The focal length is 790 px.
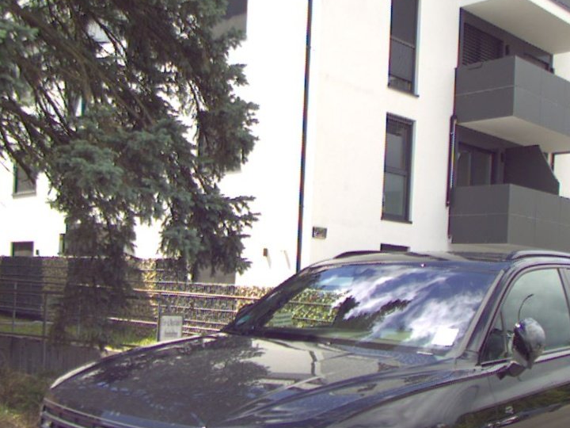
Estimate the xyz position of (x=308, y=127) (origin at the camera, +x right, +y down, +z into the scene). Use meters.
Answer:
(0.43, -1.63, 16.02)

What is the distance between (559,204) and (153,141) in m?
15.9

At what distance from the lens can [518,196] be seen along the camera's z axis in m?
18.6

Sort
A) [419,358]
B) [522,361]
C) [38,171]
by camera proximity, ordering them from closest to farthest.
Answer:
[419,358], [522,361], [38,171]

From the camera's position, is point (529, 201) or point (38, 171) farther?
point (529, 201)

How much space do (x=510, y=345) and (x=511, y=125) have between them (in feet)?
57.6

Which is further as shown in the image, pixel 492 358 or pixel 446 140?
pixel 446 140

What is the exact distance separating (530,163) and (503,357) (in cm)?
1822

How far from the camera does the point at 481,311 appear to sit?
12.4 feet

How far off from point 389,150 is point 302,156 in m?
5.12

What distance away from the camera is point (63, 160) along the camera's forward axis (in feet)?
18.9

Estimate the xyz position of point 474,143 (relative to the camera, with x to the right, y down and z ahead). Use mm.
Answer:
(4737, -1674, 20685)

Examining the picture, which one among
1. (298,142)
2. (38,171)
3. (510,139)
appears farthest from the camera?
(510,139)

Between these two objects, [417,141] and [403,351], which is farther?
[417,141]

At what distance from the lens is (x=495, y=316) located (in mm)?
3836

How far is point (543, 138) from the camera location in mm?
22351

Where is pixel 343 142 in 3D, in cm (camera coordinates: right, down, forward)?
(119, -140, 1662)

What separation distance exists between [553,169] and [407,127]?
4544 millimetres

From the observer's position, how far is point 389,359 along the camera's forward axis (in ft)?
11.0

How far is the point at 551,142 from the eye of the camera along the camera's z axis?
2264 cm

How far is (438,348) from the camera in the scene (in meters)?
3.63

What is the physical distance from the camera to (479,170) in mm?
20742

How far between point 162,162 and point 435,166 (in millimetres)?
13277
